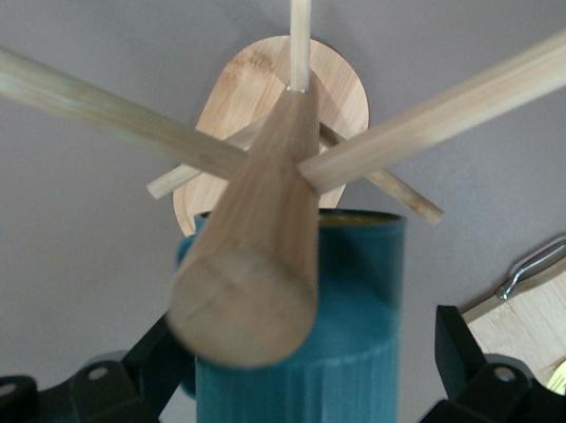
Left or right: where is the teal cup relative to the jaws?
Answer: Right.
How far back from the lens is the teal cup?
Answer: Around 0.111 meters.
